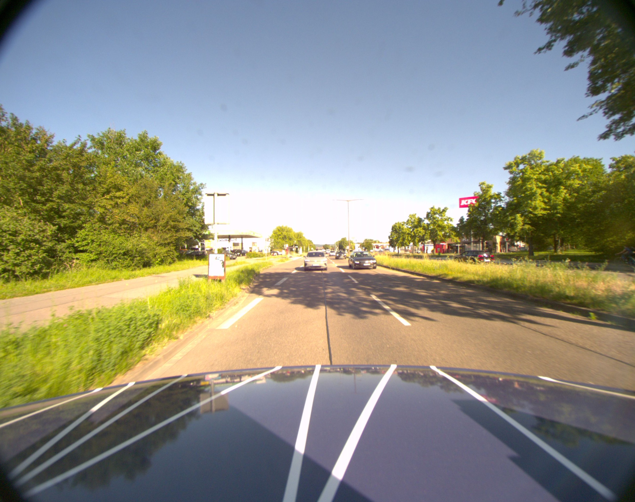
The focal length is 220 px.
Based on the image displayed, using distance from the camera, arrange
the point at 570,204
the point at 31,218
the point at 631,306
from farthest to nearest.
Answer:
the point at 570,204 → the point at 31,218 → the point at 631,306

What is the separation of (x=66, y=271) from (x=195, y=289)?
947 centimetres

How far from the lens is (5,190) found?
933 centimetres

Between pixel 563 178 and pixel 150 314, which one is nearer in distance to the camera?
pixel 150 314

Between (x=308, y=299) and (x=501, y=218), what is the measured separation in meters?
31.2

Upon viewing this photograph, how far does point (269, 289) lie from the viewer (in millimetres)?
10019

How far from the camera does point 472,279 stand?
985 centimetres

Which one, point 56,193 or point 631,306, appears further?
point 56,193

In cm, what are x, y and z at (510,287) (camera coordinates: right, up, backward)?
(606, -107, -706)

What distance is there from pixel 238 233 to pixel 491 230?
4593 centimetres

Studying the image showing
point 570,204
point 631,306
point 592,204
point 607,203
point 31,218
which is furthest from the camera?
point 570,204

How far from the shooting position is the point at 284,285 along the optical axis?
36.8 ft

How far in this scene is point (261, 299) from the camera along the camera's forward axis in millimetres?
8074

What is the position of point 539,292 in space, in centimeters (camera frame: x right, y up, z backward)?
(651, -114, -657)

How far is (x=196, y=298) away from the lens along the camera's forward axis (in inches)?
240

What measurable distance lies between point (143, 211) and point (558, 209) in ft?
134

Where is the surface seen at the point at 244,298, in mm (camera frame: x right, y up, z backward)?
(-2743, -1638, -8185)

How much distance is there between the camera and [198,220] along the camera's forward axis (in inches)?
918

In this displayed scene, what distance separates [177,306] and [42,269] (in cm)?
843

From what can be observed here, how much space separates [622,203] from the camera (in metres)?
20.4

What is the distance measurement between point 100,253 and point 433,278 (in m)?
17.5

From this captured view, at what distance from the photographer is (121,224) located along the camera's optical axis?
1359cm

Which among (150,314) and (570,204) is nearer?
(150,314)
